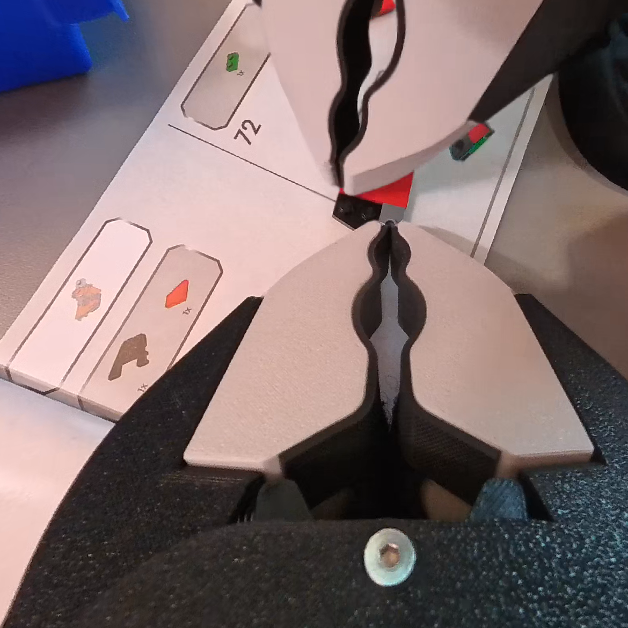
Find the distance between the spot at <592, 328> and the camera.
Relative to the camera, the spot at <592, 328> sits at a depth of 0.148 m.
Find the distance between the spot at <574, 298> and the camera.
Relative to the camera, the spot at <574, 298> sits at a depth of 0.149 m.
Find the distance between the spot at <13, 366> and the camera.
Relative to the camera, the spot at <13, 366> sits at a depth of 0.147 m.
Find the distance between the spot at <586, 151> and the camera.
Relative to the camera, the spot at <586, 151> sits at a depth of 0.152 m.
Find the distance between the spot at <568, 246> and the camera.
Relative to the camera, the spot at <568, 246> sits at a depth of 0.151 m.
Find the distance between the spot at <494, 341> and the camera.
Relative to the camera, the spot at <494, 341> sits at a depth of 0.080 m.
